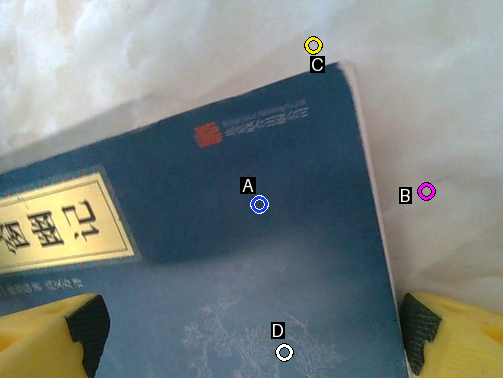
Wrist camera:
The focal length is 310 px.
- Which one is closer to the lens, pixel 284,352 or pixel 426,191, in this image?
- pixel 426,191
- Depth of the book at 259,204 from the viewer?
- 87 mm
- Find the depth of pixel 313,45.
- 80 mm
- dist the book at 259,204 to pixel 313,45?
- 44 mm
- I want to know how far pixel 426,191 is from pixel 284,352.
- 67 mm
